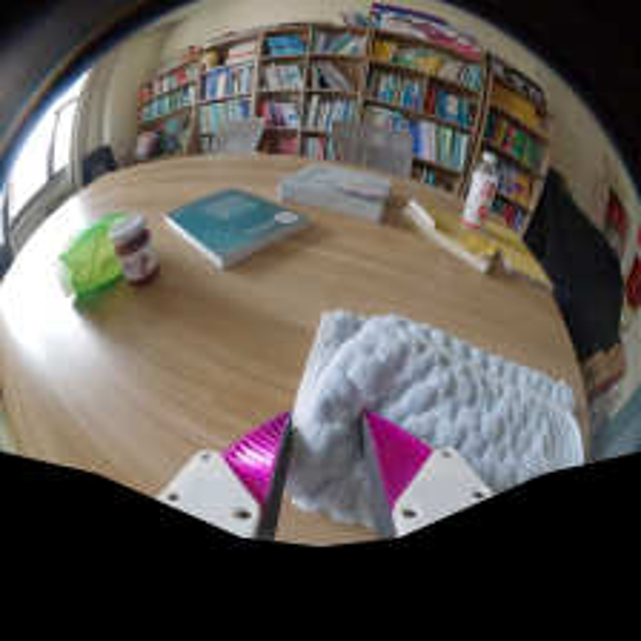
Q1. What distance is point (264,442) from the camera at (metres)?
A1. Roughly 0.117 metres.

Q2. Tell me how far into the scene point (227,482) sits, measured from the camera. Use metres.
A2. About 0.077 metres from the camera.

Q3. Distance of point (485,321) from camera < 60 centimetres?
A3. Yes

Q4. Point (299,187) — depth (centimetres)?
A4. 45.2 centimetres or so.

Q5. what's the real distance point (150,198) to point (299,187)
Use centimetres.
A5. ~45.2 centimetres

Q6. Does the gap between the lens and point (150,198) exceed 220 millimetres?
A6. Yes

